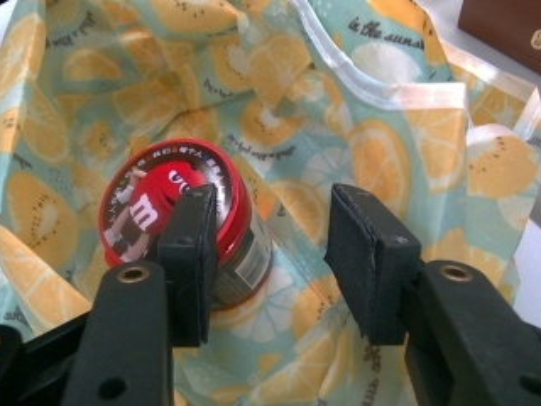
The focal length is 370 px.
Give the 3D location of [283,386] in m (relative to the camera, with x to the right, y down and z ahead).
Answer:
(0.004, 0.060, 0.119)

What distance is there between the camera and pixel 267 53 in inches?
7.60

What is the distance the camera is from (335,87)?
0.426ft

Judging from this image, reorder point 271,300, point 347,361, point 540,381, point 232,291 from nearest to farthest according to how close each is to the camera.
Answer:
point 540,381 < point 347,361 < point 232,291 < point 271,300

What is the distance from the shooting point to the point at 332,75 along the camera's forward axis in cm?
12.9

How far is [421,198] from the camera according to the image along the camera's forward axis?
0.083 meters

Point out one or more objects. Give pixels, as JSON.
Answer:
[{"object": "red-lidded candy jar", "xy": [174, 215]}]

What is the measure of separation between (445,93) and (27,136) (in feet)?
0.559

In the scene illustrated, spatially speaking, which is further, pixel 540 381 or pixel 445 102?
pixel 445 102

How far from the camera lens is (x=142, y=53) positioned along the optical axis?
0.697 feet

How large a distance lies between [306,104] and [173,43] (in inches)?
3.28

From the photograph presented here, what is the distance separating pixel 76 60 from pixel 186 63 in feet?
0.212

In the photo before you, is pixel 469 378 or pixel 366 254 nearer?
pixel 469 378

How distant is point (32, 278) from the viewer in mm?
100

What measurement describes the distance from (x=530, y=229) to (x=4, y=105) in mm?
253

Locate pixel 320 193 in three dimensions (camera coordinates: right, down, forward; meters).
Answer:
(0.030, -0.006, 0.224)

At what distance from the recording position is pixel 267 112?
25.5 cm

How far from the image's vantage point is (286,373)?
0.121 metres
